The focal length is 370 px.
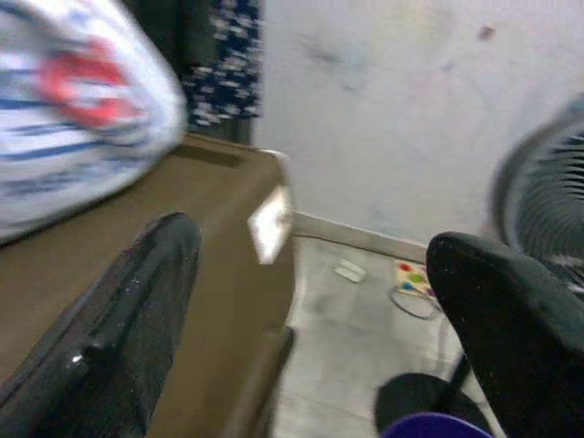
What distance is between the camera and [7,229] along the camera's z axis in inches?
9.51

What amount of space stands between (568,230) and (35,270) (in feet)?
2.045

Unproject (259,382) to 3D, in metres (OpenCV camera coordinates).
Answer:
(-0.032, 0.149, 0.339)

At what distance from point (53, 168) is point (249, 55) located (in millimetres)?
922

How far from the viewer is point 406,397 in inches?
35.78

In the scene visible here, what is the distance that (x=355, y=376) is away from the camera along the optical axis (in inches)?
37.83

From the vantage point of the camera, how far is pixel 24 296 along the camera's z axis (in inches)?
8.55

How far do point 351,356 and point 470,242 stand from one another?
1004mm

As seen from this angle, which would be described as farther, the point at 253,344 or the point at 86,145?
the point at 253,344

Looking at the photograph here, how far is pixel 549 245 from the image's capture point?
21.03 inches

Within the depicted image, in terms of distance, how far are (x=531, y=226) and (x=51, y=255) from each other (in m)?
0.579

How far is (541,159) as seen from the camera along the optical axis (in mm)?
494

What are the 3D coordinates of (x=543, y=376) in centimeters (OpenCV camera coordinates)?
(4.1, 2.6, 6.1)

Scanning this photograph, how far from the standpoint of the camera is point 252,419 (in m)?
0.320

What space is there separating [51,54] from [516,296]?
295 mm

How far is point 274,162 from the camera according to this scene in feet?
1.317

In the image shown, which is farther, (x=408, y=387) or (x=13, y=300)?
(x=408, y=387)

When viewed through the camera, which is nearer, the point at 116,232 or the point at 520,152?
the point at 116,232

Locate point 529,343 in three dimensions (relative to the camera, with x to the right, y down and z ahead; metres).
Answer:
(0.041, 0.022, 0.064)

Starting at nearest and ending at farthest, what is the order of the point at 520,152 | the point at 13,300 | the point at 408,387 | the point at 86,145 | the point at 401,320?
the point at 13,300 → the point at 86,145 → the point at 520,152 → the point at 408,387 → the point at 401,320

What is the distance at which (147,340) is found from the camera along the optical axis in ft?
0.221

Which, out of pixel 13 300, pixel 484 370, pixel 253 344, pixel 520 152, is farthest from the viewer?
pixel 520 152

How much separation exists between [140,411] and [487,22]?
4.395 feet
